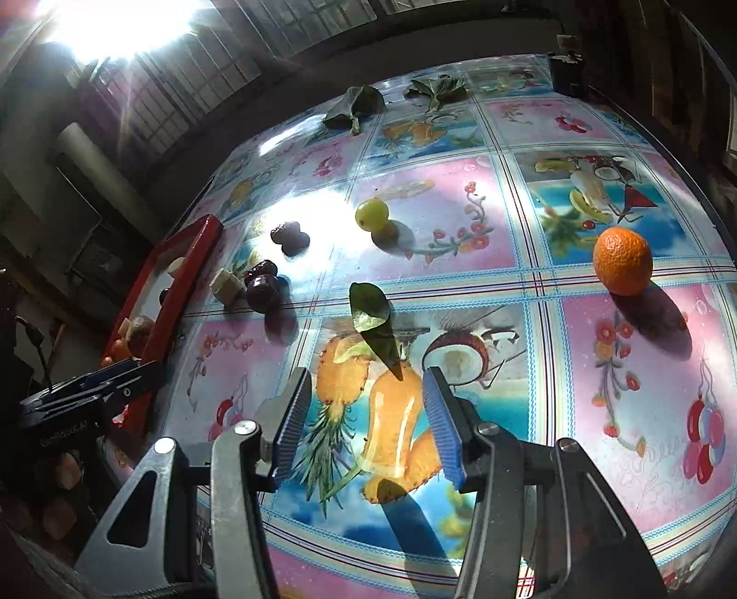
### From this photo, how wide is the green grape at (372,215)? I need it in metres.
0.023m

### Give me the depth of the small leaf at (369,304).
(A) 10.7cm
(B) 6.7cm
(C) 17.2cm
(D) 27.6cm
C

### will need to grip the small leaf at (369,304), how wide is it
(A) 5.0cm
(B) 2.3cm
B

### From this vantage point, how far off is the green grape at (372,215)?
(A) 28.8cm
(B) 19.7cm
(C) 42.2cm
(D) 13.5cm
B

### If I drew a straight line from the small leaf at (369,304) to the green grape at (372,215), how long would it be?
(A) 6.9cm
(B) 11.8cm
A

